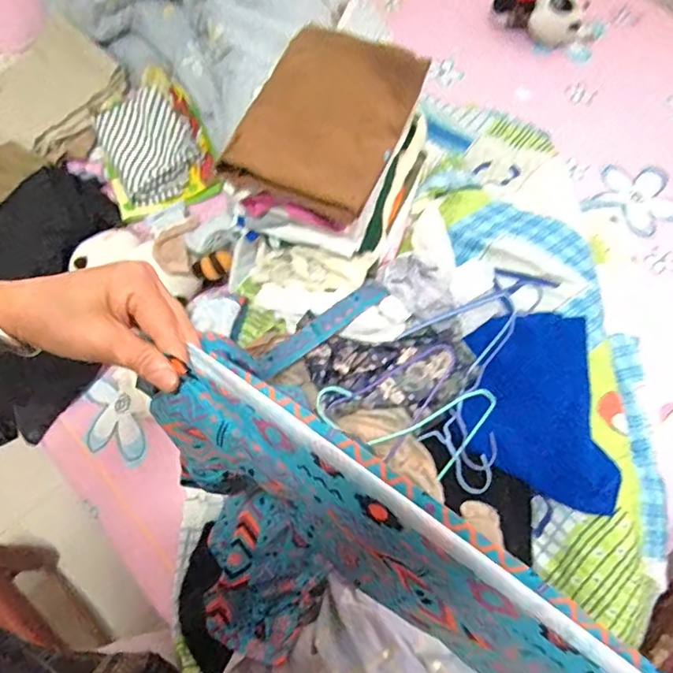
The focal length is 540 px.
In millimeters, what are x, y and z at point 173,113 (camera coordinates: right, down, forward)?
(-333, -457, 1097)

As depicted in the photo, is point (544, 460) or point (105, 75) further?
point (105, 75)

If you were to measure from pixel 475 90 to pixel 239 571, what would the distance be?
1015 millimetres

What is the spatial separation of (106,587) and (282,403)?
129.5 centimetres

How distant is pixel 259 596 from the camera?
0.69 m

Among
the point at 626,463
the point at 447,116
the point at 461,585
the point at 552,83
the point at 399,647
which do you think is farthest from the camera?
the point at 552,83

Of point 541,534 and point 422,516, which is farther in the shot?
point 541,534

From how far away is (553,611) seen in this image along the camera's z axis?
0.30 metres

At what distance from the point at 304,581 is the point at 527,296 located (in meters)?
0.50

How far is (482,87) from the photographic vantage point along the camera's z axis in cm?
112.8

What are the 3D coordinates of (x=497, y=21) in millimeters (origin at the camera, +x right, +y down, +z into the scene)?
(349, -682, 1163)

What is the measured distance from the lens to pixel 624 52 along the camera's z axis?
1.14 metres

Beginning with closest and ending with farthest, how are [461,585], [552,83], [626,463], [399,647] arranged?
[461,585], [399,647], [626,463], [552,83]

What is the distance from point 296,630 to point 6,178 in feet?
3.02

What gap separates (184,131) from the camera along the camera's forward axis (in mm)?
1088

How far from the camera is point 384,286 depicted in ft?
2.60

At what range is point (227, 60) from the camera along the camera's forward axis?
91.6 cm

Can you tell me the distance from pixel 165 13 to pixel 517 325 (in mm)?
898

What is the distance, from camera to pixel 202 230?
2.953 feet

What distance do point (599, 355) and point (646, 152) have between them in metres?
0.56

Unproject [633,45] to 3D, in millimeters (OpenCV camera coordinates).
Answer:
(639, -626, 1153)

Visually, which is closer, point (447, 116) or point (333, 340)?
point (333, 340)

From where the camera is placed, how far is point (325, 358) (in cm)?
74.0
